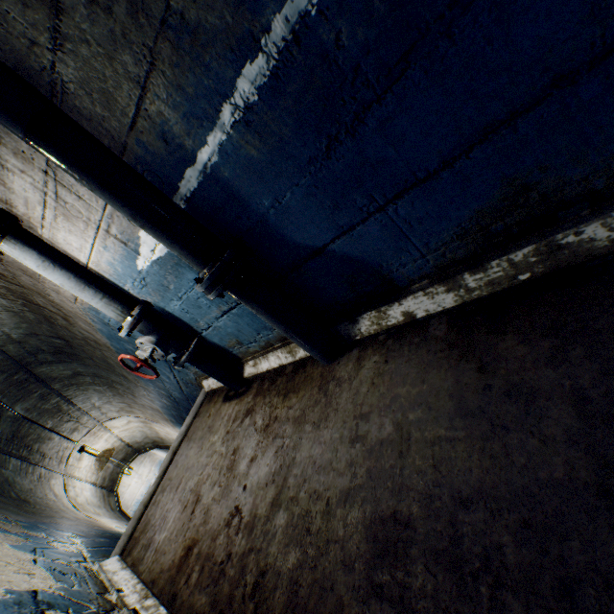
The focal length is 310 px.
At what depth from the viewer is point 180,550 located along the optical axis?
198 cm

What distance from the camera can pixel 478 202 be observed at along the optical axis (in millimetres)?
1168

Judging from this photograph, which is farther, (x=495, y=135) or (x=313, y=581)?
(x=313, y=581)

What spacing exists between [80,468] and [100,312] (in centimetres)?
432

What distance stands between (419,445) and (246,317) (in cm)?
146

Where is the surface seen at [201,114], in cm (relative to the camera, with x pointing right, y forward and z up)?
(-42, 122, 77)

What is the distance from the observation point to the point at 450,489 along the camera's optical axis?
1.02 meters

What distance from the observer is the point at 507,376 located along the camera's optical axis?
3.62ft

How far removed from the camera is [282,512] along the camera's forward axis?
1.52 metres

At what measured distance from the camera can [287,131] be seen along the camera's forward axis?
1178 mm

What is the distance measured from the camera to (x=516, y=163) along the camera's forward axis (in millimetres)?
1035

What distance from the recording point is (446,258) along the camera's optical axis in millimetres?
1390

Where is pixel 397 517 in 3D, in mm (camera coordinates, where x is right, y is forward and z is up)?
(322, 1091, -748)

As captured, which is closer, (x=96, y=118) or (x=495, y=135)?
(x=495, y=135)

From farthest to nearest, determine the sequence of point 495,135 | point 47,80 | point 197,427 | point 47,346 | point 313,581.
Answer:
point 47,346 → point 197,427 → point 47,80 → point 313,581 → point 495,135

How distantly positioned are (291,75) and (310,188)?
403 mm

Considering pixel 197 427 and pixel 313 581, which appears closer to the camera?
pixel 313 581

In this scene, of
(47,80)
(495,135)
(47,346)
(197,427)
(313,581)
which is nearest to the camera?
(495,135)

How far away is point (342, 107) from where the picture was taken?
1062 millimetres

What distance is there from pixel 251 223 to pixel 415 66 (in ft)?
3.07

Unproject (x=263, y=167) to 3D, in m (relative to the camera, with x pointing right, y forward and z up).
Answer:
(-0.19, 1.32, 0.60)

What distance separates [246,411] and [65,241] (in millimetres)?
1832

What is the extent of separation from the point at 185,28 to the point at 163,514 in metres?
3.08
